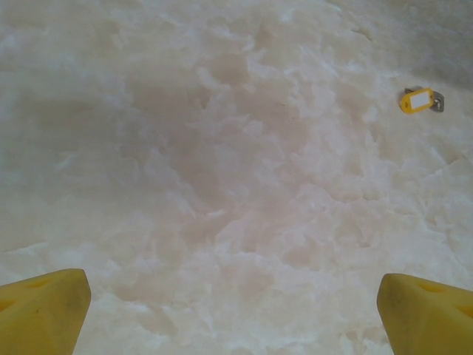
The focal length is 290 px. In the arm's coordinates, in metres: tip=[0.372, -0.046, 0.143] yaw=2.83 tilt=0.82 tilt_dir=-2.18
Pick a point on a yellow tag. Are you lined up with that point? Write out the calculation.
Yellow tag: at (419, 100)
Spot straight below the gripper: (180, 279)
Offset right in the image ~ 0.252 m
Offset up in the image ~ 0.190 m
Image right, in the arm's axes = (cos(yaw), sin(yaw)) = (cos(2.83), sin(2.83)) = (-0.952, 0.307)
Image up, in the arm's axes = (-sin(yaw), cos(yaw)) = (-0.307, -0.952)
Move = offset right * image right + offset up * image up = 0.252 * (-0.952, 0.307) + 0.190 * (-0.307, -0.952) = (-0.298, -0.104) m
Target = tip + move = (0.372, -0.046) + (-0.298, -0.104) = (0.074, -0.150) m
Distance to move = sqrt((-0.298)**2 + (-0.104)**2) = 0.316 m
Lined up (within 0.02 m)? 0.316 >= 0.02, so no
